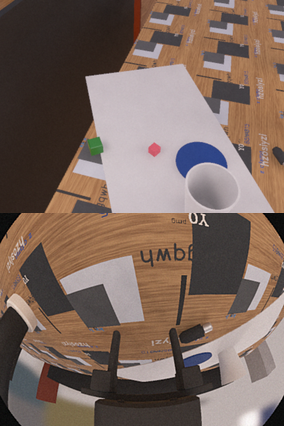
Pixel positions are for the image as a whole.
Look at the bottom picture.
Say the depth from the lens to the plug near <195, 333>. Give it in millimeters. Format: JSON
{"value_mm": 113}
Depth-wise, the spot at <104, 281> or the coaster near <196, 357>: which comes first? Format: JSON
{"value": "spot at <104, 281>"}
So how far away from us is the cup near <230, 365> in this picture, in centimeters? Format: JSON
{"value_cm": 15.8}
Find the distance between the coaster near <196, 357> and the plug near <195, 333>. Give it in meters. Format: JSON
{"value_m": 0.136}
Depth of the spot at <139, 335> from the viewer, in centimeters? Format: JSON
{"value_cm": 13.9}
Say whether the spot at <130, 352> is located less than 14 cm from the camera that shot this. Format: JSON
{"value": false}
